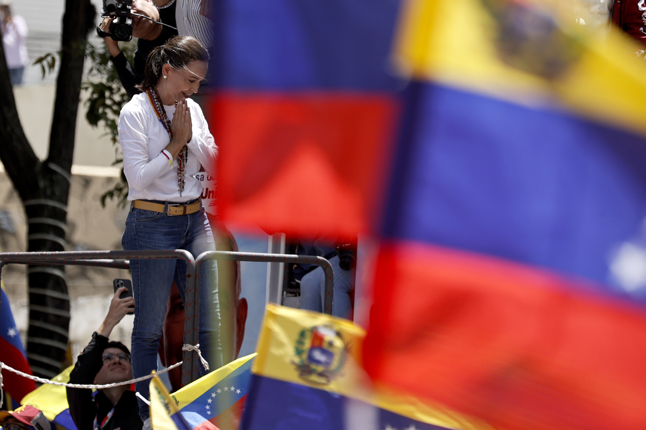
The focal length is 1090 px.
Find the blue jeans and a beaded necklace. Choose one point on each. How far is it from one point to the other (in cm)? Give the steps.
Blue jeans: at (162, 281), depth ≈ 484.4 cm
Beaded necklace: at (167, 126), depth ≈ 492.4 cm
Offset across the image ≈ 69.4 cm
Depth offset = 492.4 - 484.4 = 8.0 cm
Distance = sqrt(offset across the image^2 + depth offset^2) = sqrt(69.4^2 + 8.0^2) = 69.9 cm
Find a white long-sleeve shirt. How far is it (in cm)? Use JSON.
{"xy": [151, 155], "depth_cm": 489.0}
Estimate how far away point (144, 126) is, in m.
4.861
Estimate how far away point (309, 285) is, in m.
5.654
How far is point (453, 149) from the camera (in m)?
2.938
